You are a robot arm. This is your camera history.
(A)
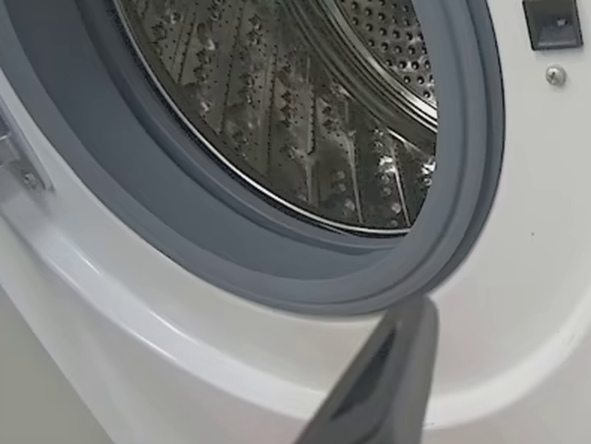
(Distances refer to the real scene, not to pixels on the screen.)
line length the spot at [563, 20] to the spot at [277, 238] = 0.295 m
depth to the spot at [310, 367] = 0.510 m
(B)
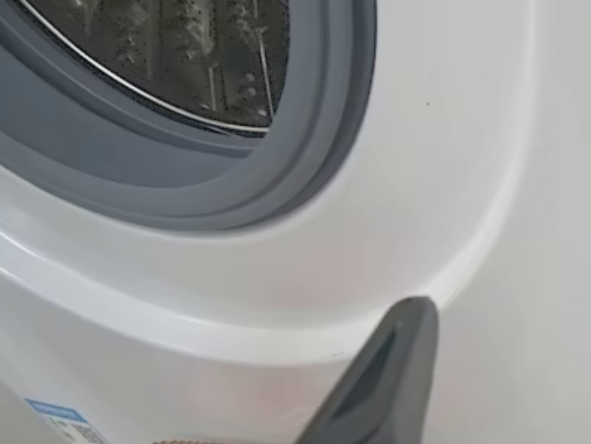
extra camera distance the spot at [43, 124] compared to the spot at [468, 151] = 0.196 m
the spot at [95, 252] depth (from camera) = 0.479 m
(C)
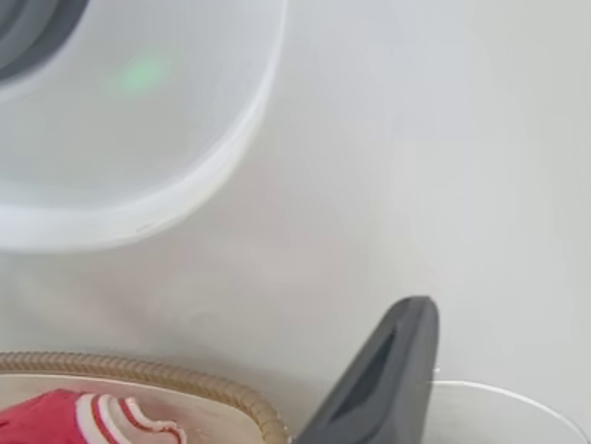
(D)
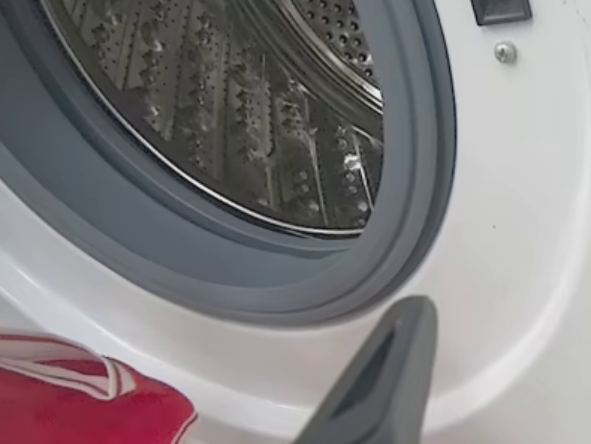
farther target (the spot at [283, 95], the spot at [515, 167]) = the spot at [283, 95]
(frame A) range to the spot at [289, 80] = 0.746 m
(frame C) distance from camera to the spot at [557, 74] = 0.178 m
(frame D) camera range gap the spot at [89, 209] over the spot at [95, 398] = 0.108 m
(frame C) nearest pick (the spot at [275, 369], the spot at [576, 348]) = the spot at [576, 348]
